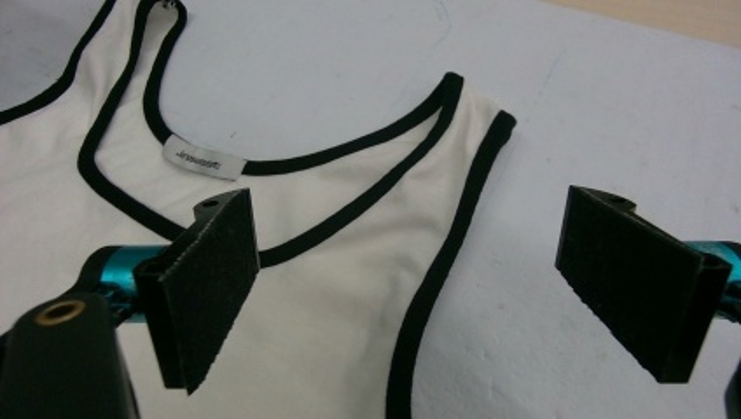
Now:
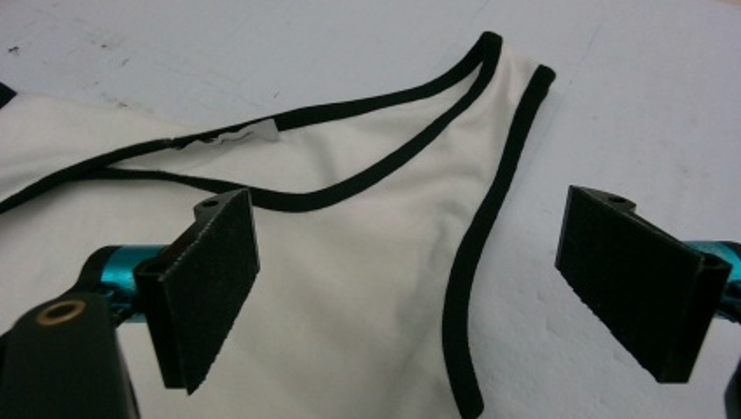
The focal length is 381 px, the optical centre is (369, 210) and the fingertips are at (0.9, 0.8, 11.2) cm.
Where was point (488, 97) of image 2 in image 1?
[445, 144]
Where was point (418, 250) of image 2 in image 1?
[369, 308]
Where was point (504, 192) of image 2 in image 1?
[460, 242]
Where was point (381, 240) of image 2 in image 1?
[334, 297]
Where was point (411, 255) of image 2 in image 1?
[362, 313]
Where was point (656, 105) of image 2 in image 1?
[609, 146]
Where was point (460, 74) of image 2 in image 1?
[420, 117]
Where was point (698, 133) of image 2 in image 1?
[648, 176]
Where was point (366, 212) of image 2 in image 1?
[320, 267]
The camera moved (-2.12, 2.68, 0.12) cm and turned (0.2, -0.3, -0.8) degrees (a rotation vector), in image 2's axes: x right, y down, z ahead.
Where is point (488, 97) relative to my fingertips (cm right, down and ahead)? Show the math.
Match in image 1: (445, 144)
Lens distortion: small
Corrected for the turn = (445, 144) rotated by (-0.2, 0.3, 0.8) degrees = (448, 146)
Shift in y = 146 - 97 = 49 px
Pixels from centre = 146 - 210 = -64 px
Depth = (focal length * move down - pixels from centre * move ahead) / shift = (381 * 2.68 - (-64) * 0.12) / 49 = (1021.08 - (-7.68)) / 49 = 1028.76 / 49 = 21.0 cm
Right of the camera = (x - centre x) * depth / focal length = (488 - 369) * 21.0 / 381 = 6.6 cm
Down from the camera = (y - centre y) * depth / focal length = (97 - 210) * 21.0 / 381 = -6.2 cm
Offset = (right, down, depth) - fingertips = (6.6, -6.2, 21.0) - (0.9, 0.8, 11.2) = (5.7, -7.0, 9.8) cm
If I closed now, would that point be between the fingertips? no
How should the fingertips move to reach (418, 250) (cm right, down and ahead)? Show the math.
Match in image 1: (369, 308)
Lens distortion: small
Corrected for the turn = (369, 308) rotated by (-0.2, 0.3, 0.8) degrees = (370, 309)
Shift in y = 309 - 250 = 59 px
Pixels from centre = 309 - 210 = 99 px
Depth = (focal length * move down - pixels from centre * move ahead) / shift = (381 * 2.68 - 99 * 0.12) / 59 = (1021.08 - 11.88) / 59 = 1009.2 / 59 = 17.1 cm
Right of the camera = (x - centre x) * depth / focal length = (418 - 369) * 17.1 / 381 = 2.2 cm
Down from the camera = (y - centre y) * depth / focal length = (250 - 210) * 17.1 / 381 = 1.8 cm
Offset = (right, down, depth) - fingertips = (2.2, 1.8, 17.1) - (0.9, 0.8, 11.2) = (1.3, 1.0, 5.9) cm
If I closed now, would that point be between the fingertips? no
